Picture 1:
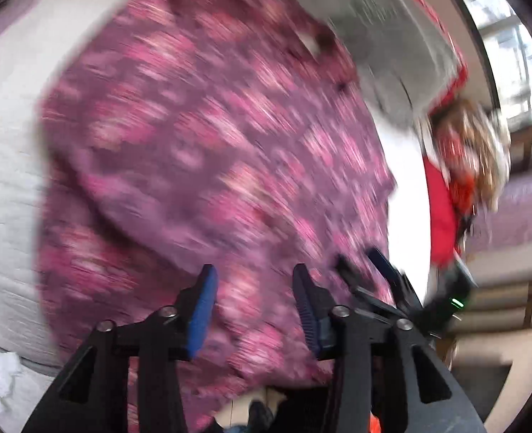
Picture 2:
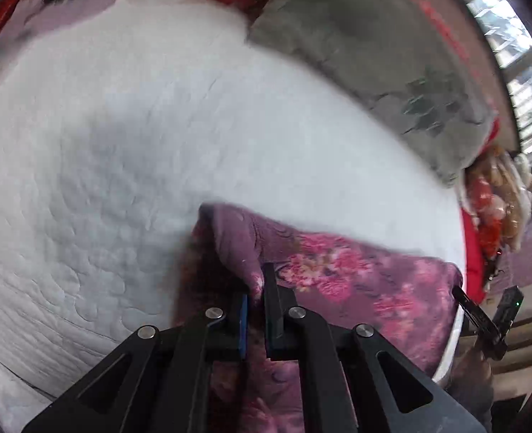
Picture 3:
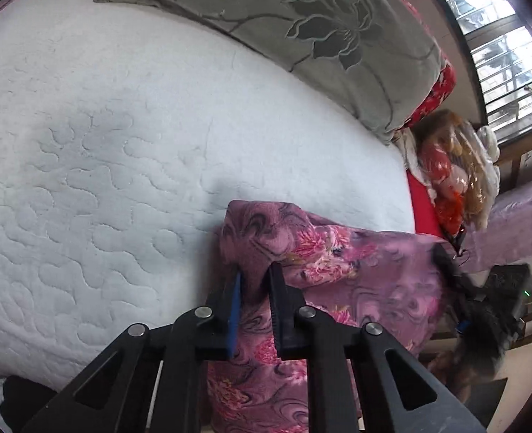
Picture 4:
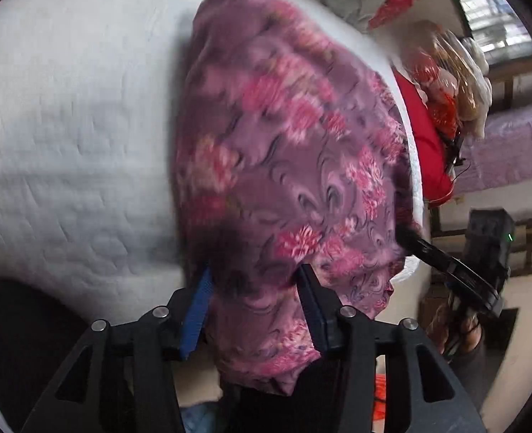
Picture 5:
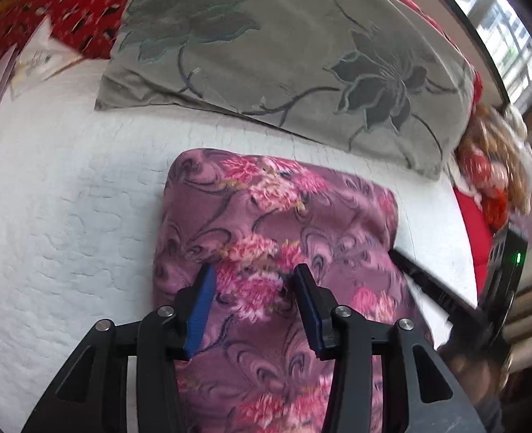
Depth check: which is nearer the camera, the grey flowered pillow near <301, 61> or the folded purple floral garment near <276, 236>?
The folded purple floral garment is nearer.
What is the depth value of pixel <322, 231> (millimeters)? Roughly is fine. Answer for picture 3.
It's roughly 146 mm from the lens.
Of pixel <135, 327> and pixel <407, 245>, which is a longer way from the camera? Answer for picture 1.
Pixel <407, 245>.
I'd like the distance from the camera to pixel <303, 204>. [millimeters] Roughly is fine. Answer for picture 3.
Estimated at 235 mm.
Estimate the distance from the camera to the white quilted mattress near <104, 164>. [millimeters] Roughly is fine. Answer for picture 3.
Roughly 124 mm.
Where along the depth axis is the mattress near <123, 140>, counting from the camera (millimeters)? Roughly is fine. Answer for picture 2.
Its depth is about 126 mm.
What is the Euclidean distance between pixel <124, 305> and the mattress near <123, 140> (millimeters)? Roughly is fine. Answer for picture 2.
I get 113 mm.
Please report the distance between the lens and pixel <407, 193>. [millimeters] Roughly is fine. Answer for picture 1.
It's about 425 mm away.
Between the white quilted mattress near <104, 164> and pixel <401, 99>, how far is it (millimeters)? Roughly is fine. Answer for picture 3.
Close to 520 mm.
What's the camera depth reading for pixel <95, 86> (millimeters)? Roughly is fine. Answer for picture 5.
It's 182 mm away.
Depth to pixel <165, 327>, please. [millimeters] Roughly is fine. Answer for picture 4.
64 mm.
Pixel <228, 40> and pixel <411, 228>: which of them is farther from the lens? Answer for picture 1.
Pixel <411, 228> is deeper.
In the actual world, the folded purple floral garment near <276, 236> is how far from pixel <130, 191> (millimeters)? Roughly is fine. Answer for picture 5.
Close to 118 mm.
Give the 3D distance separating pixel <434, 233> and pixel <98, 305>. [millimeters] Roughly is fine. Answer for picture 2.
roughly 494 mm
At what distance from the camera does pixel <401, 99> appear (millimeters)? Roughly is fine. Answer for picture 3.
Maybe 357 mm.
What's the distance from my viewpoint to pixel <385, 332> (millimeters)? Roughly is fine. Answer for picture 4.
About 63 mm from the camera.
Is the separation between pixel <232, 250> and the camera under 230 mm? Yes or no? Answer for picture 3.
yes
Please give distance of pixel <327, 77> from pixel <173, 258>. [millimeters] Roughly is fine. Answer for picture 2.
The distance is about 327 mm.
